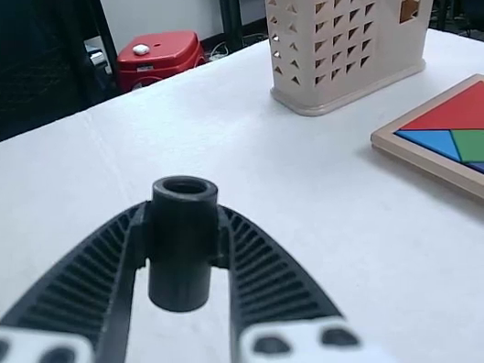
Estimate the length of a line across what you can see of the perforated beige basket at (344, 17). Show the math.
Actual span ≈ 12.7 cm
Edges: (268, 23), (428, 23)
Span in pixels = 428 - 268 = 160 px
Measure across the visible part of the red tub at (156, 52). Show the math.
Actual span ≈ 25.0 cm
Edges: (118, 68), (199, 43)
Span in pixels = √((199 - 118)² + (68 - 43)²) = 85 px
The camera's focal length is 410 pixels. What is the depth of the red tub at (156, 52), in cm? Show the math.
Distance from the camera = focal length · actual span / span in pixels = 410 · 25.0 / 85 = 120.6 cm
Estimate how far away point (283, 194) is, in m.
0.272
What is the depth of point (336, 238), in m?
0.236
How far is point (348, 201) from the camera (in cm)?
25.6
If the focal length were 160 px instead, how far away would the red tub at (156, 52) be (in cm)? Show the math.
Distance from the camera = focal length · actual span / span in pixels = 160 · 25.0 / 85 = 47.1 cm
